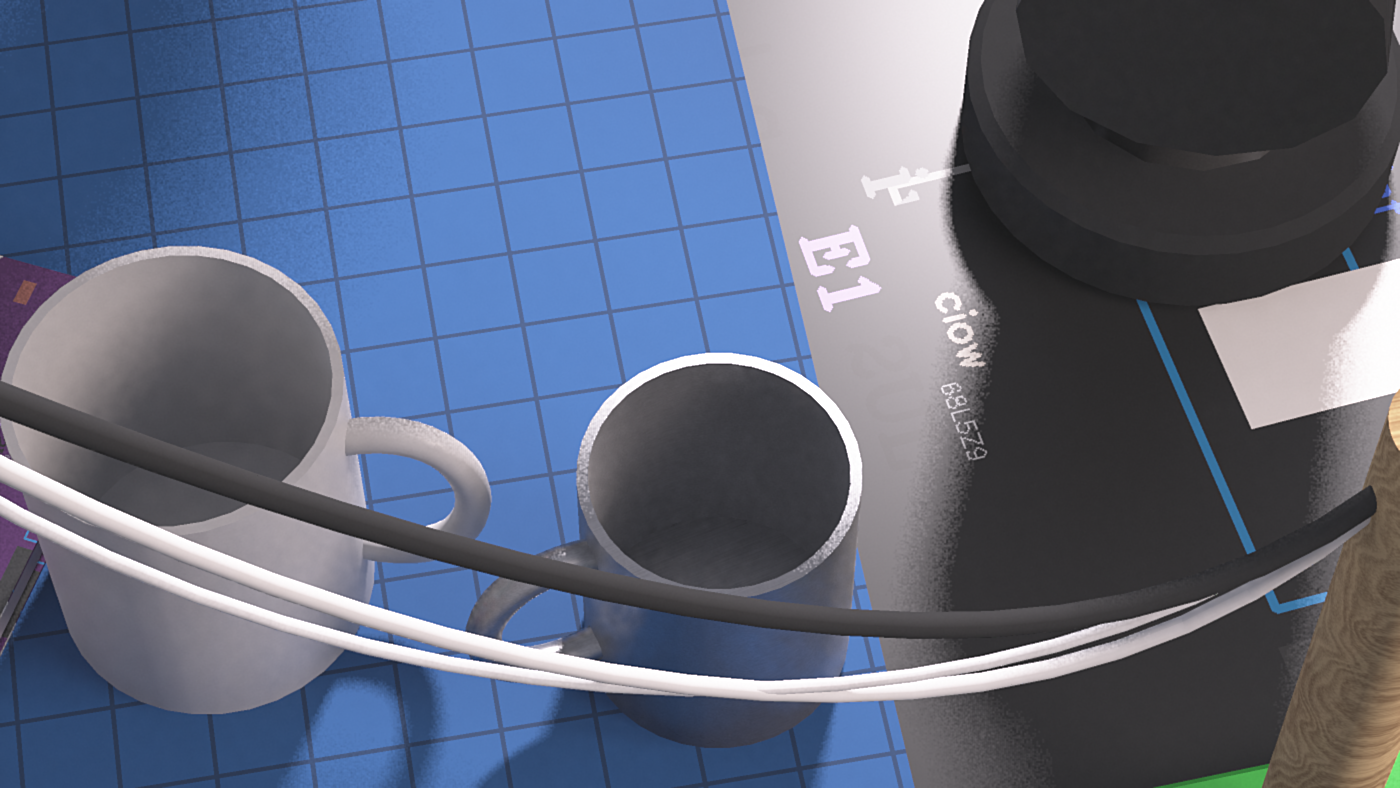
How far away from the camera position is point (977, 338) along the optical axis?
1.002 metres

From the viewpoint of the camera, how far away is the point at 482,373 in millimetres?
994

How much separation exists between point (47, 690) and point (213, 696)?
5.0 cm

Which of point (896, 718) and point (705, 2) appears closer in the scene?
point (896, 718)

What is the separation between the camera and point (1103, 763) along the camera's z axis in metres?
0.927

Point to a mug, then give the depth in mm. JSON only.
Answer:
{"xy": [709, 517], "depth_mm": 963}

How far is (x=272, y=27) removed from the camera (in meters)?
1.064

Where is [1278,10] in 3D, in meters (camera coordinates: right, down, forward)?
(0.156, -0.104, 0.898)

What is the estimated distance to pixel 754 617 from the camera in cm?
69.5

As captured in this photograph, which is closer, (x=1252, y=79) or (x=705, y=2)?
(x=1252, y=79)

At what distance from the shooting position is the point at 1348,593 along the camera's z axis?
748 mm

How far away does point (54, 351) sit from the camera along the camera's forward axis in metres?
0.898

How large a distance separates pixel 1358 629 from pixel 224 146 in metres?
0.433

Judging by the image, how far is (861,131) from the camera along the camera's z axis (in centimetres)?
104.3

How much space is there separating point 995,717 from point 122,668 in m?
0.244

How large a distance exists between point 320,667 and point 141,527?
0.327 metres

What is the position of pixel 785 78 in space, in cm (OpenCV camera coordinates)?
(2.7, -10.0, 105.4)

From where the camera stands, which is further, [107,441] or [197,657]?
[197,657]
